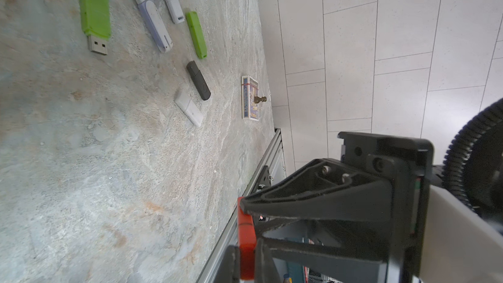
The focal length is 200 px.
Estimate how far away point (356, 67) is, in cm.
58.4
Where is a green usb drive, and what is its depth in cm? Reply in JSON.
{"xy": [94, 2], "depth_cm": 15.9}
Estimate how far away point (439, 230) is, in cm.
10.7
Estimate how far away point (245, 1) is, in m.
0.466
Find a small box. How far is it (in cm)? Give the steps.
Location: (249, 82)
Edges: (249, 76), (250, 119)
Apparent span = √((250 − 249)² + (119 − 76)²) = 43 px
Actual span ≈ 8.6 cm
Distance = focal length × actual span / apparent span = 200 × 8.6 / 43 = 40.0 cm
